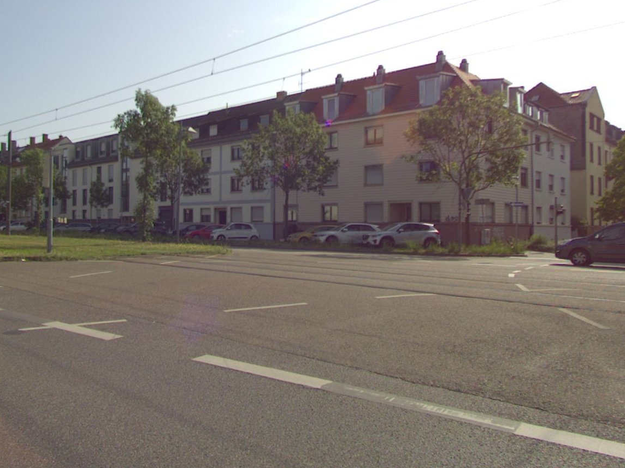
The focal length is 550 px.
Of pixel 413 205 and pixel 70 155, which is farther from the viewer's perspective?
pixel 70 155

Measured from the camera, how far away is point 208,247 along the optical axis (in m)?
41.1

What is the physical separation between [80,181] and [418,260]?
57867 mm

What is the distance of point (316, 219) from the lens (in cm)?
4742

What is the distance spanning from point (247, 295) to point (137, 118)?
19.9 metres

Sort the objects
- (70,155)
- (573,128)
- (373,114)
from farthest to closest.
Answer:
(70,155)
(573,128)
(373,114)

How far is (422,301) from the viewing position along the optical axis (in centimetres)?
1087

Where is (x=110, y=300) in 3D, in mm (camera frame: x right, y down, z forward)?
(-4240, 1375, 11022)

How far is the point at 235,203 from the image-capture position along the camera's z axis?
175ft

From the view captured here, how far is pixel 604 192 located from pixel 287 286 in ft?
209

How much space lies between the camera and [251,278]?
15.7 m

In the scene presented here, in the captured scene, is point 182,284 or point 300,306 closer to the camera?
point 300,306

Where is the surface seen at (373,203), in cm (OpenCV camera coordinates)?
(469, -241, 4406)

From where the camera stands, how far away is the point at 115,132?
2785 centimetres

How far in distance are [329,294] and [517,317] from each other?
4.01 meters

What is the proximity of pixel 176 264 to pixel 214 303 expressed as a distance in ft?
36.7

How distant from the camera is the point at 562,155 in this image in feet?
183

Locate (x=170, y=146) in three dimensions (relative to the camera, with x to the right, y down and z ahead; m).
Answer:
(-7.53, -4.51, 28.05)

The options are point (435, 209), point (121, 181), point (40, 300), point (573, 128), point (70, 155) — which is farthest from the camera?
point (70, 155)

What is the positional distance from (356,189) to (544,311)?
3550 cm

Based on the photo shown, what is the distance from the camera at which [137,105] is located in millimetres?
28109

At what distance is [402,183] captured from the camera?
42.6 metres

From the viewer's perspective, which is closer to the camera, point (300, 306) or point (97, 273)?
point (300, 306)
